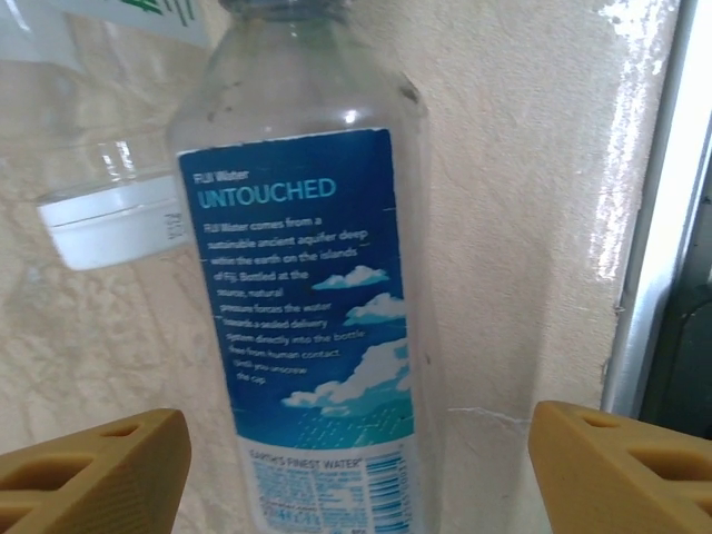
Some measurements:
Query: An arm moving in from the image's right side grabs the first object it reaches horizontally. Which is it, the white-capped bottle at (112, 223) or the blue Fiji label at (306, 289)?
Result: The blue Fiji label.
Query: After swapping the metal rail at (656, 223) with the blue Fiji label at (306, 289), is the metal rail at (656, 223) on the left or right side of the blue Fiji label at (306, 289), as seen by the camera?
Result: Left.
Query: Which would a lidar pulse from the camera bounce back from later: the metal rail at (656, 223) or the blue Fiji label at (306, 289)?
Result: The metal rail.
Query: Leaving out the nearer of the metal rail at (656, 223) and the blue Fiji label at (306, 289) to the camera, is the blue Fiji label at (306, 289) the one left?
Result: No.
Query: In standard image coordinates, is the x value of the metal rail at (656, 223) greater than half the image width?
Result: Yes.
